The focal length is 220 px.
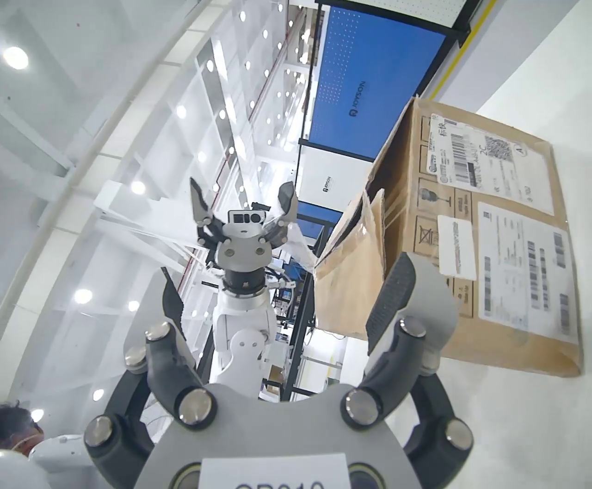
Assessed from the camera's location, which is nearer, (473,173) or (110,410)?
(110,410)

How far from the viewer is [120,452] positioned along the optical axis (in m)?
0.060

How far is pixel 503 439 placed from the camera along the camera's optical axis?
19.6cm

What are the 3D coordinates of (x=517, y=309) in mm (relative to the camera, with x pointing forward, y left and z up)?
(150, -164, -48)

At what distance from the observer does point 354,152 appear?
264.7 cm

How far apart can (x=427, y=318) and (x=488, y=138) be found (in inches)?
8.99

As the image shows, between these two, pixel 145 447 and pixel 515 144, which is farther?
pixel 515 144

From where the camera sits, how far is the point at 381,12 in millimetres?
1534

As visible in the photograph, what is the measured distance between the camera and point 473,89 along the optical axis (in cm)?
131.6

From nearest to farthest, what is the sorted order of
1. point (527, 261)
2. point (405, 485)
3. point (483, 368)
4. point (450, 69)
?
point (405, 485) → point (527, 261) → point (483, 368) → point (450, 69)

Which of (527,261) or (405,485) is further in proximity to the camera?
(527,261)

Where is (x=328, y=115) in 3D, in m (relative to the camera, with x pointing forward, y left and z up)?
(2.321, -0.410, 1.332)

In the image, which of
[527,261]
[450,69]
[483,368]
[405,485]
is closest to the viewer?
[405,485]

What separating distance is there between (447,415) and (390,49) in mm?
2449

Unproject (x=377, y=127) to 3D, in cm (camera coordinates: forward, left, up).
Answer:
(232.6, -93.6, 121.4)

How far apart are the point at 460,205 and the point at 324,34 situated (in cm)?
228.7

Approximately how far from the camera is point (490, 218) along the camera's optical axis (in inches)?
6.73

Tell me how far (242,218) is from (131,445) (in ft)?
0.951

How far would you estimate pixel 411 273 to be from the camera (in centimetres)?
7.9

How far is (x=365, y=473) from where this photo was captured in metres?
0.054

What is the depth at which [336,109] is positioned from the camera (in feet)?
7.400

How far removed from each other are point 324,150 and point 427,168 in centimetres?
271.6

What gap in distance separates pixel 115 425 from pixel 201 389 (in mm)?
29
